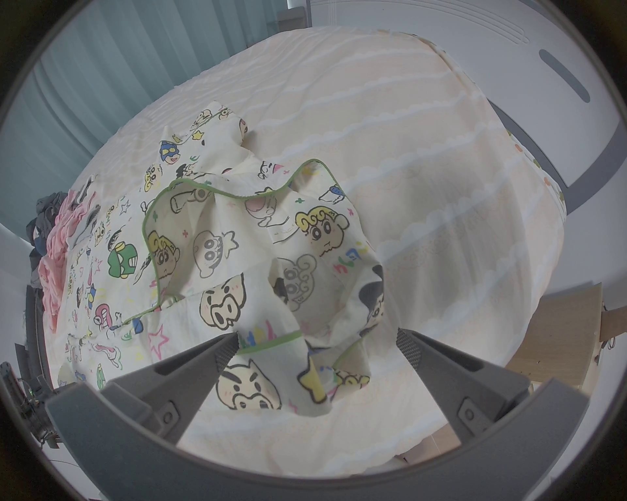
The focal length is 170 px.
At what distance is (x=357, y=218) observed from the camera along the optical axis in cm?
14.3

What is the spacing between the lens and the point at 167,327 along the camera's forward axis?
9.7cm

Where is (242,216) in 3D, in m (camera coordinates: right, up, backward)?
(-0.061, 0.030, -0.137)

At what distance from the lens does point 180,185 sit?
118mm

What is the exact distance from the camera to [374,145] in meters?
0.170

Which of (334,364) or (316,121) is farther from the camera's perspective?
(316,121)

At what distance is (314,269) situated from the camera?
0.432 ft

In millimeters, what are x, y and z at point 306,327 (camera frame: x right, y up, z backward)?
(-5, -58, -119)

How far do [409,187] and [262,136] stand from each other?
0.192 m

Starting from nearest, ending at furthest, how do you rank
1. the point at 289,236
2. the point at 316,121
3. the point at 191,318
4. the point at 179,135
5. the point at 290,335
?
the point at 290,335 < the point at 191,318 < the point at 289,236 < the point at 316,121 < the point at 179,135

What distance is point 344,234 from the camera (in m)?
0.112

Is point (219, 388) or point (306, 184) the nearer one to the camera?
point (219, 388)

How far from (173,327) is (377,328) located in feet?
0.507

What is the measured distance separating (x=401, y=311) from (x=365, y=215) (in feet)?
0.287

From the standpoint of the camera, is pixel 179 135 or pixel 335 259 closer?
pixel 335 259

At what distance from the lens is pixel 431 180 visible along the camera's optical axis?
149 mm

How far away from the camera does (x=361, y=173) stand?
0.162 meters

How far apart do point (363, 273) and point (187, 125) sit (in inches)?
17.13

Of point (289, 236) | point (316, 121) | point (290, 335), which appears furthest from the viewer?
point (316, 121)

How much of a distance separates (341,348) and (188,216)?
186 millimetres

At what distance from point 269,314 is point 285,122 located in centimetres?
24.3

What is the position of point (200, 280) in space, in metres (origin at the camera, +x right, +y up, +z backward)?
(-0.107, -0.028, -0.140)

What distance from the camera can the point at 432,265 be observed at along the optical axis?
125 mm
